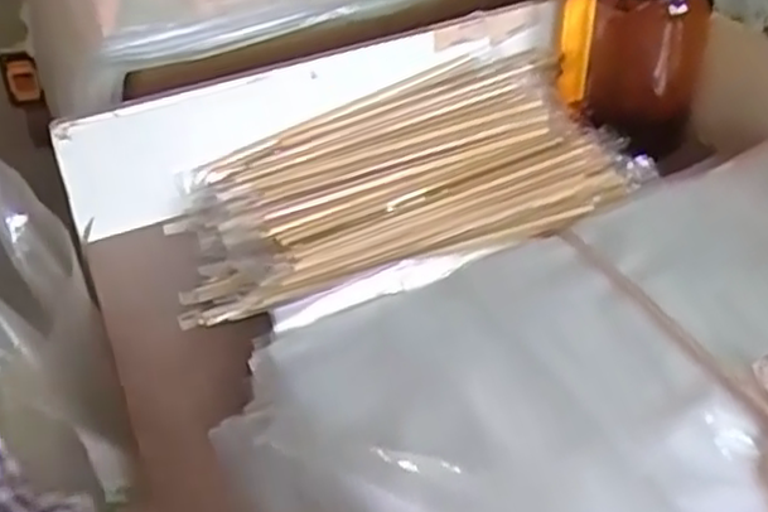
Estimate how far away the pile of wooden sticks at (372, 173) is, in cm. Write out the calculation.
Edges: (180, 298), (628, 170)
Physical size ≈ 35.0 cm
Size in the image = √((628 − 180)² + (298 − 170)²) = 466 px
Focal length ≈ 840 px
Depth = focal length × physical size ÷ size in the image = 840 × 35.0 ÷ 466 = 63.1 cm
